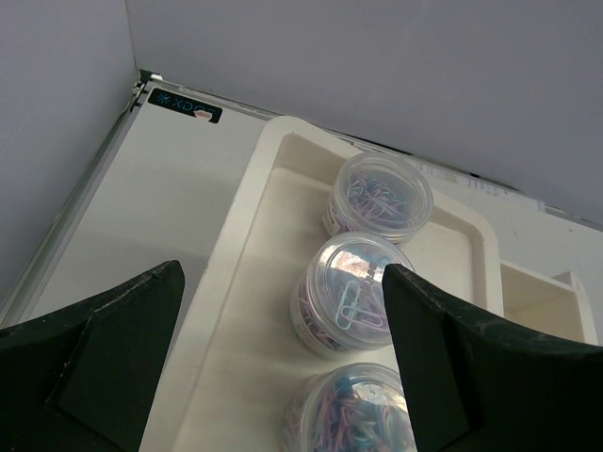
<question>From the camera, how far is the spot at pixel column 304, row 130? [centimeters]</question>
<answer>Depth: 24.4 centimeters.</answer>
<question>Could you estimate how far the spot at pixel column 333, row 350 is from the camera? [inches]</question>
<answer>7.7 inches from the camera.</answer>
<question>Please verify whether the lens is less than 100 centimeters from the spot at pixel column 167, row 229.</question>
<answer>Yes</answer>
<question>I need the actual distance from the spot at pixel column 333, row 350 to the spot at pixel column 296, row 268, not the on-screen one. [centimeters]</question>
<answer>5.9 centimeters or so.</answer>
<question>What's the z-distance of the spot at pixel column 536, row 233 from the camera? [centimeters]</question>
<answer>I'd say 65.2 centimeters.</answer>
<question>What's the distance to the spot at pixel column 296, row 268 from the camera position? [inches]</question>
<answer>Close to 9.2 inches.</answer>
